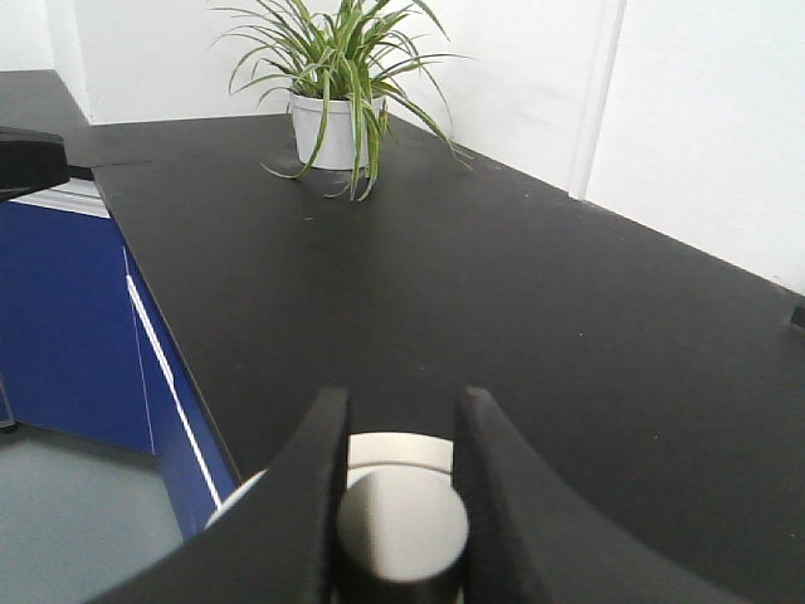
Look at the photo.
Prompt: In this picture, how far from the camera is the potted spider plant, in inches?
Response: 41.5 inches

